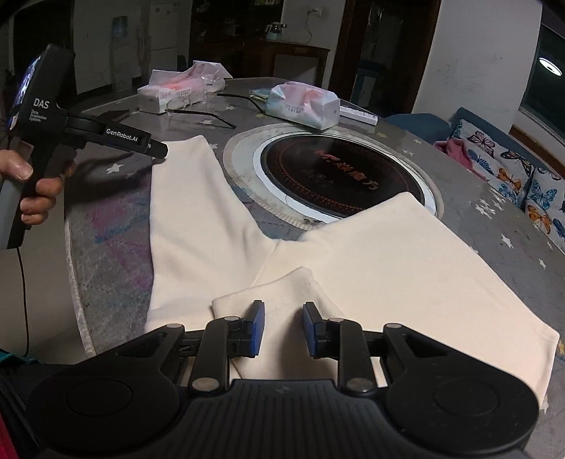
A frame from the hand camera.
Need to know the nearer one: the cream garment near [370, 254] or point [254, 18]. The cream garment near [370, 254].
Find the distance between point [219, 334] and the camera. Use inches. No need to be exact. About 3 in.
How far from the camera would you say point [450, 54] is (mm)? About 1228 mm.
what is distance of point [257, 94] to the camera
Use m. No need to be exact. About 0.53 m.
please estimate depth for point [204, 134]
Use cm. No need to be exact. About 37 cm.
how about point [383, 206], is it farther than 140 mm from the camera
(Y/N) Y.
